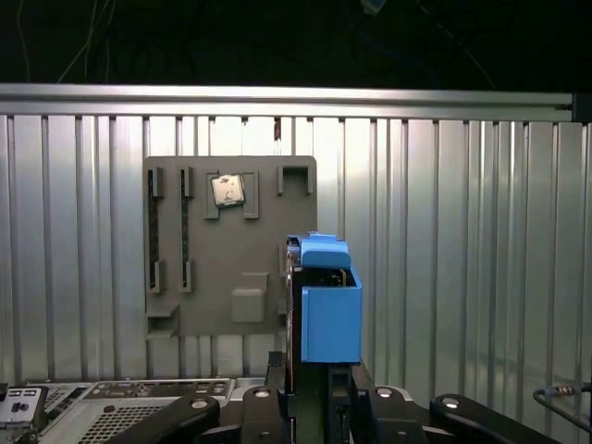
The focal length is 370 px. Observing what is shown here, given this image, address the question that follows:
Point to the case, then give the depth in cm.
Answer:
[111, 407], 37.8 cm

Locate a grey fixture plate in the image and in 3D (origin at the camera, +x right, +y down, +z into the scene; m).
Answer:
[230,267], at (-0.079, 0.049, 0.445)

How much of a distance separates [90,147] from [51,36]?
1128 mm

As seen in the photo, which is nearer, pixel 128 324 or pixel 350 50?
pixel 128 324

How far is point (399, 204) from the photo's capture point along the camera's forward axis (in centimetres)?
46.2

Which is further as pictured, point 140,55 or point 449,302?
point 140,55

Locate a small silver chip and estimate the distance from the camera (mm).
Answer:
(227, 189), 429 mm

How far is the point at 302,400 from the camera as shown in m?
0.122

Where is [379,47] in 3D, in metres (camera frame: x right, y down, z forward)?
(0.292, -0.628, 1.271)

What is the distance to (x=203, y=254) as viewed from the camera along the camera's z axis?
1.450ft

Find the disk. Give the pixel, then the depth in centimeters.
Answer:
(323, 305), 11.6 centimeters

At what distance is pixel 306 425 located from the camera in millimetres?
121

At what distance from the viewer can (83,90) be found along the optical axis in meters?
0.434

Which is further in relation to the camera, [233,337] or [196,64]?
[196,64]

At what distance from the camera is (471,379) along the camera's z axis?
0.473 metres

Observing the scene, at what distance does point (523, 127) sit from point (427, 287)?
0.795 ft

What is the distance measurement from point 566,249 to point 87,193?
2.009 feet

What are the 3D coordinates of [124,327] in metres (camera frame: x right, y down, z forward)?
(-0.212, 0.124, 0.448)

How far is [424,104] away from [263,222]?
252 millimetres

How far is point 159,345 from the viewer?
1.479 ft

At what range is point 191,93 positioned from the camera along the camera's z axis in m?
0.443
